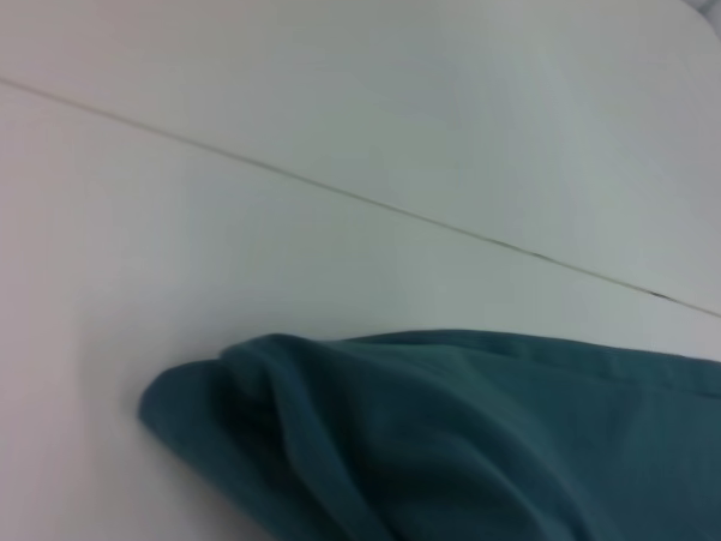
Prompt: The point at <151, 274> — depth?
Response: 25.7 centimeters.

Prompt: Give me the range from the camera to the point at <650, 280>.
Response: 47.3 centimeters.

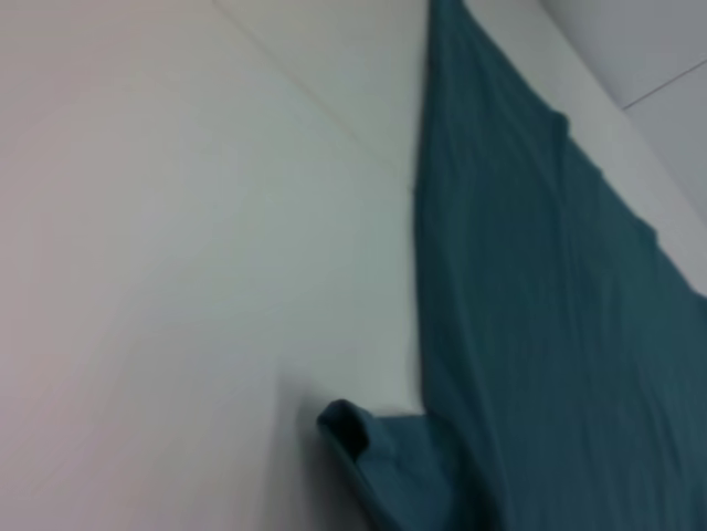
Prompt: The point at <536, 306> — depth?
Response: 41.4 centimeters.

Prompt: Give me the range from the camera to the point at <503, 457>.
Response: 30.9 centimeters.

